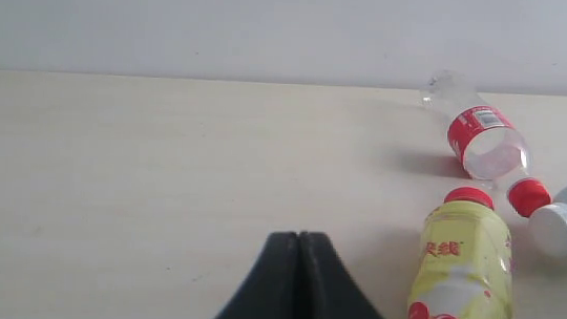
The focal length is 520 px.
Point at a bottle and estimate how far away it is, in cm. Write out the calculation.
Position in the image: (461, 290)
Edges: (410, 296), (511, 296)
Size in pixels = 511 − 410 = 101 px
Physical size ≈ 6.3 cm
Distance = focal length × physical size / size in pixels = 520 × 6.3 / 101 = 32.4 cm
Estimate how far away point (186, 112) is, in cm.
59.6
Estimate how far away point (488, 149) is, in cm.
49.6
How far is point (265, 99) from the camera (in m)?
0.646
